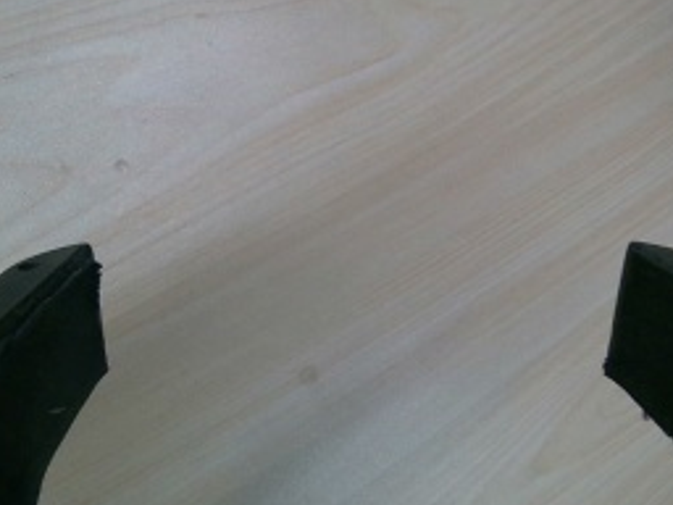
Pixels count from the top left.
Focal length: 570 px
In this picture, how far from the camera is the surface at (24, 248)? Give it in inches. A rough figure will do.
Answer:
Roughly 6 in from the viewpoint.
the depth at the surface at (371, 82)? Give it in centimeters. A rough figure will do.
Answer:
Looks like 19 cm.
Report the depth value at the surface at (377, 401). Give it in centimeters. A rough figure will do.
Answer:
I'd estimate 19 cm.
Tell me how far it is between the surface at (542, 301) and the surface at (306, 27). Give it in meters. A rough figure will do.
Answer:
Looks like 0.13 m.
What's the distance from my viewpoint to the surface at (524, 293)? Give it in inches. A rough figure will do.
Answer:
Depth: 9 in.
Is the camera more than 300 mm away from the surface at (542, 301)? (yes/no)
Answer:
No.
